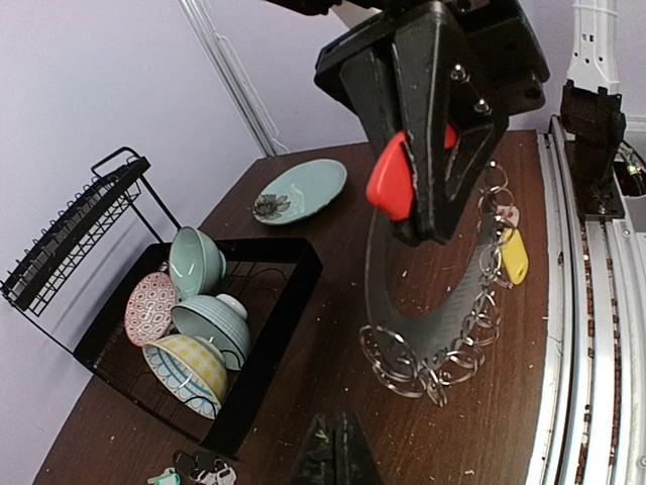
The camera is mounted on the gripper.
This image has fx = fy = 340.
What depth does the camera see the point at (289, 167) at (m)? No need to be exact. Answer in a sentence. The point at (289, 167) sits 0.79 metres from the camera.
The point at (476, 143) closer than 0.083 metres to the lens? no
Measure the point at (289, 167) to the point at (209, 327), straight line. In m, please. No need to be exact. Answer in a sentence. The Euclidean distance from the point at (289, 167) to the point at (209, 327) measures 0.48 metres.
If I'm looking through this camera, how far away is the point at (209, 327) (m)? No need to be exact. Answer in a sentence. Relative to the camera, the point at (209, 327) sits at a depth of 0.41 metres.
